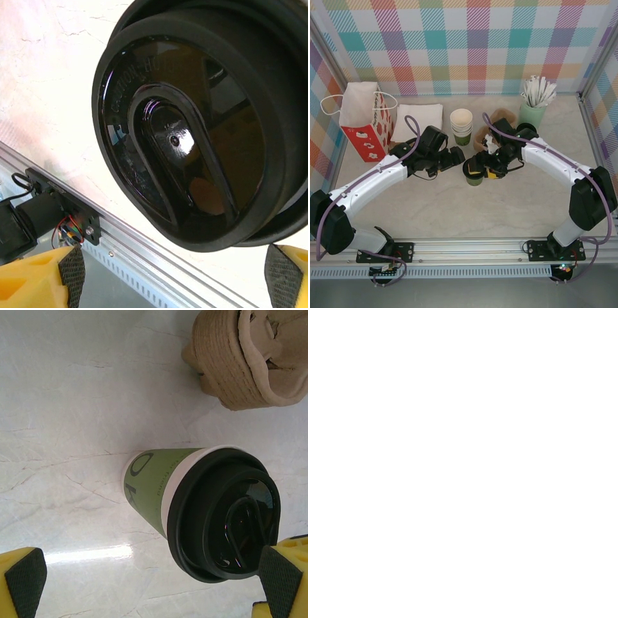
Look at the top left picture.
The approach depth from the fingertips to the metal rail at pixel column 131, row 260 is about 22.5 cm.
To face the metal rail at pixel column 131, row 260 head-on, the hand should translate 5.9 cm left and 24.2 cm down.
